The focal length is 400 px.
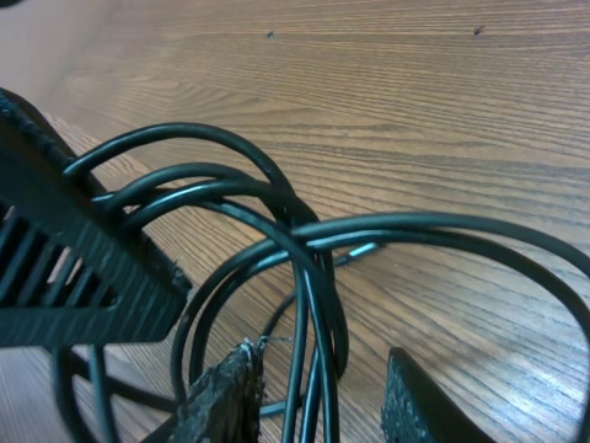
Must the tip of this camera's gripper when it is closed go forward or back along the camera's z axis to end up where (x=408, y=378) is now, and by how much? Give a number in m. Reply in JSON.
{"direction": "back", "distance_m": 0.020}

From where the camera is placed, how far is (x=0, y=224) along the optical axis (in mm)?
95

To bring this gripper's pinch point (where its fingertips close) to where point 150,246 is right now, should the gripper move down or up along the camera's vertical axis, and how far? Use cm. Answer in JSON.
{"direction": "up", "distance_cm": 2.7}

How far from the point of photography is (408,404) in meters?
0.070

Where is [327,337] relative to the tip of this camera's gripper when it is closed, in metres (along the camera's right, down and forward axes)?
(0.002, -0.001, 0.019)

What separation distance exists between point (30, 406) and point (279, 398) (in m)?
0.306

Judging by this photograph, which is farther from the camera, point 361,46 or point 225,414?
point 361,46

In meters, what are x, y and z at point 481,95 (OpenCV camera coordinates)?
(0.137, -0.093, 0.281)

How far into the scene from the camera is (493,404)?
0.645 feet

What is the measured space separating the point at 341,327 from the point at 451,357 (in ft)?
0.432

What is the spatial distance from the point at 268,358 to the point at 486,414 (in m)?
0.147

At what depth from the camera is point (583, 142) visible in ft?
0.742

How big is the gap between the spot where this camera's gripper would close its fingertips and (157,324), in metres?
0.045

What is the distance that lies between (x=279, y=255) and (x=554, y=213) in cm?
18.6

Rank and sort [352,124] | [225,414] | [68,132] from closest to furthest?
[225,414] < [352,124] < [68,132]

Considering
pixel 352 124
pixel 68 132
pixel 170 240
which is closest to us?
pixel 352 124

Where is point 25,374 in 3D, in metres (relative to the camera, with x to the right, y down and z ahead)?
(-0.289, 0.165, 0.452)

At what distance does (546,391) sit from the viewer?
0.610 feet

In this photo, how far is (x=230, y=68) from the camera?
503mm

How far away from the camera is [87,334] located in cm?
10.2

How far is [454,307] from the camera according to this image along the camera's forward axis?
0.750ft

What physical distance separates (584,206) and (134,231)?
0.754 ft

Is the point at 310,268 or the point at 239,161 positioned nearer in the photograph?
the point at 310,268

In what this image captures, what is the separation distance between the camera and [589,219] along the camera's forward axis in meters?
0.207

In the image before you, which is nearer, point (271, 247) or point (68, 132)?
point (271, 247)

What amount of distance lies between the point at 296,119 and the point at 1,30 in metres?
0.754

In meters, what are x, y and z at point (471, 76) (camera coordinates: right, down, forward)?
(0.135, -0.111, 0.293)
